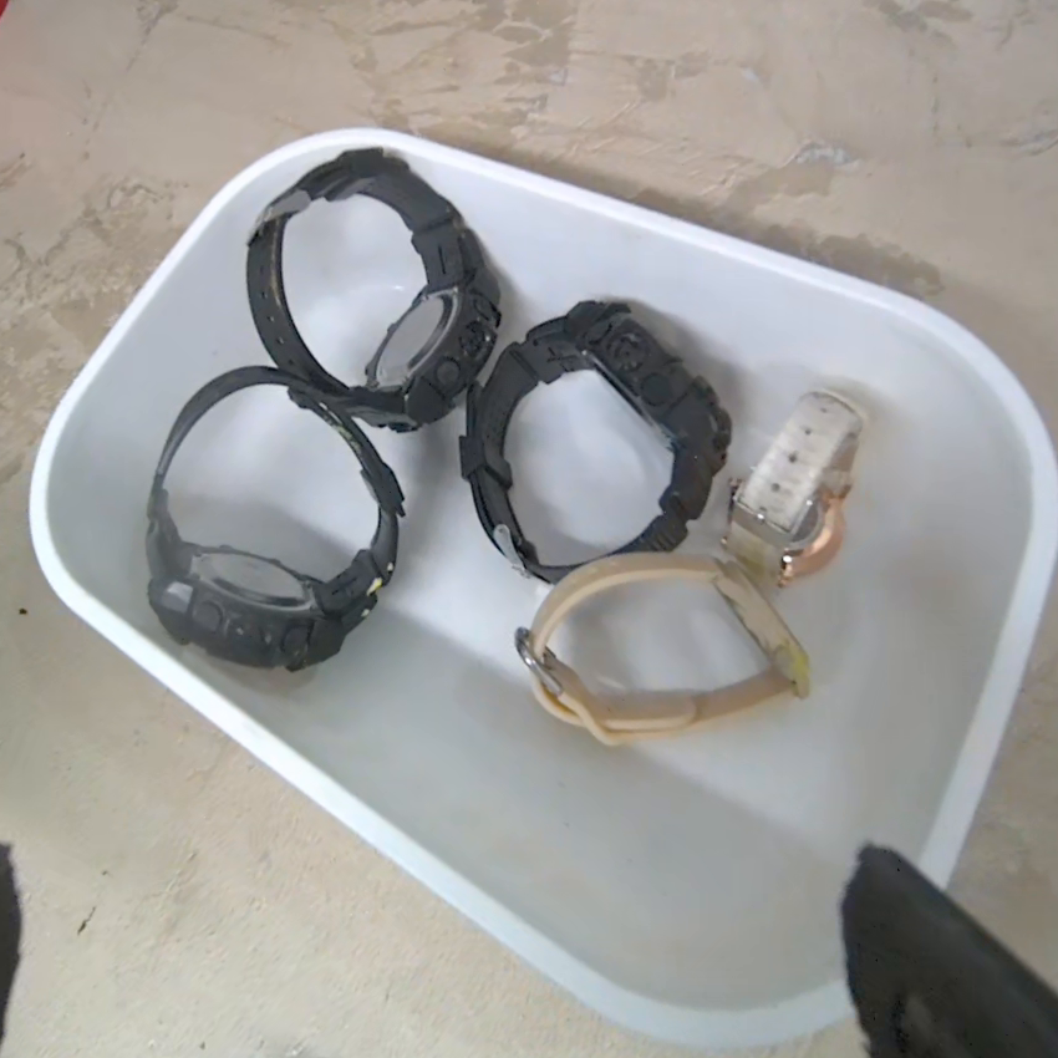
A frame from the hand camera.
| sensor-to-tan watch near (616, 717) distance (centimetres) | 23.1 |
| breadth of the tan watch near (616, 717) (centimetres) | 6.5 |
